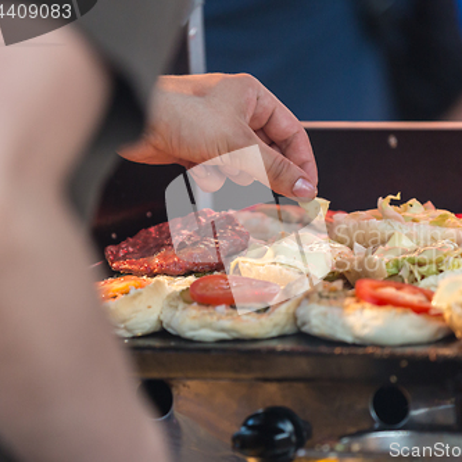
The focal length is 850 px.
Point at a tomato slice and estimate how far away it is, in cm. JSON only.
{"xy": [232, 290], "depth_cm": 59.9}
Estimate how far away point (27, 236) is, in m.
0.374
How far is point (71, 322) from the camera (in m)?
0.382
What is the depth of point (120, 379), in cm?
39.2
